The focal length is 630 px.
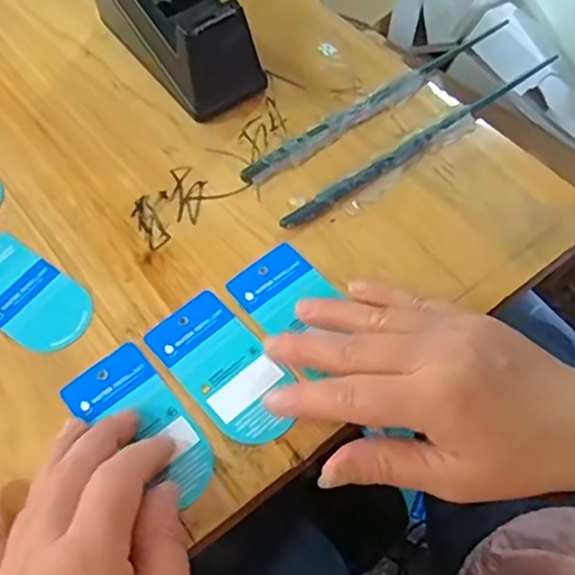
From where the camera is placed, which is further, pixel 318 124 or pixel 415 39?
pixel 415 39

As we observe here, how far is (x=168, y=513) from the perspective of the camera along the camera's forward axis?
288 mm

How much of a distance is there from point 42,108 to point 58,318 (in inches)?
7.01

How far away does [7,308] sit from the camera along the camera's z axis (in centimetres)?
37.1

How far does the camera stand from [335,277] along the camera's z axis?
36.5 centimetres

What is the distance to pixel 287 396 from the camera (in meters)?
0.306

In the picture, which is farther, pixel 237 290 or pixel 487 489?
pixel 237 290

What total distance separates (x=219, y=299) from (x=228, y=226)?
52 millimetres

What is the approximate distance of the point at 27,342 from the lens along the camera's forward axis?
0.358 meters

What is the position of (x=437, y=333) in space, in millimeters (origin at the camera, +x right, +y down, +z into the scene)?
(73, 22, 304)

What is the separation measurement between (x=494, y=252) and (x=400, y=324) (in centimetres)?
9.4

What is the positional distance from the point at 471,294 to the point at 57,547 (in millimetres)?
238

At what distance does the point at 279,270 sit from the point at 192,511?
0.462 feet

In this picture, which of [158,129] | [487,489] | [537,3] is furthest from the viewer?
[537,3]

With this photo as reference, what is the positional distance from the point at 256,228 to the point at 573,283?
0.935 meters

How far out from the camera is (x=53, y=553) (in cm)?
24.1

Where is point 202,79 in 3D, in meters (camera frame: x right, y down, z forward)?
(-0.056, -0.136, 0.413)

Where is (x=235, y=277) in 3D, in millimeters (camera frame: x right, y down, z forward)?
(-30, -6, 368)

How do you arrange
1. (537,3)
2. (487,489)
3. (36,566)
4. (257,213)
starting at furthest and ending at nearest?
1. (537,3)
2. (257,213)
3. (487,489)
4. (36,566)

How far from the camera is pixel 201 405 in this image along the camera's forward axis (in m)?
0.329

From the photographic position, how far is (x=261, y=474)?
30.9 cm

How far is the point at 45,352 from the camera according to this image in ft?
1.160
